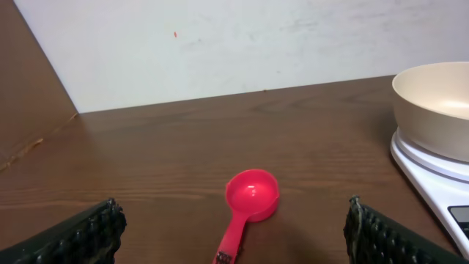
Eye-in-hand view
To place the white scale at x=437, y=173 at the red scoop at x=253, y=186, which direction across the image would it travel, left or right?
left

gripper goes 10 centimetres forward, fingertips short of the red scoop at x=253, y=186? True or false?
true

